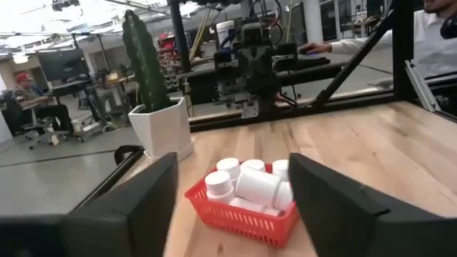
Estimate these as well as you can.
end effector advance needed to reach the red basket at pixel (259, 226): 0.152 m
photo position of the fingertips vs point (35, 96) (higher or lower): lower
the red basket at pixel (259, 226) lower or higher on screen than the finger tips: lower
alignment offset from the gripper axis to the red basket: right 0.050 m; down 0.175 m
